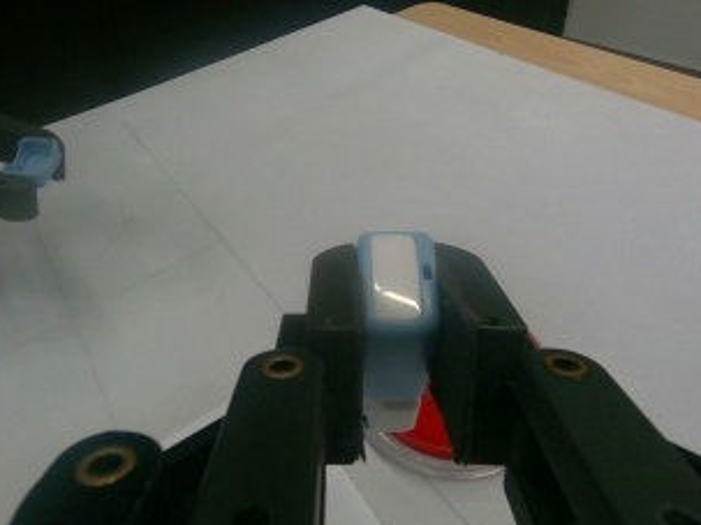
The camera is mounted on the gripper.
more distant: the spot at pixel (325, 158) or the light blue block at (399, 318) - the spot at pixel (325, 158)
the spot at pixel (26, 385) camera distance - 0.243 m
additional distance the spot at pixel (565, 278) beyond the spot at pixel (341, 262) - 0.155 m
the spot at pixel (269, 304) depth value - 0.263 m
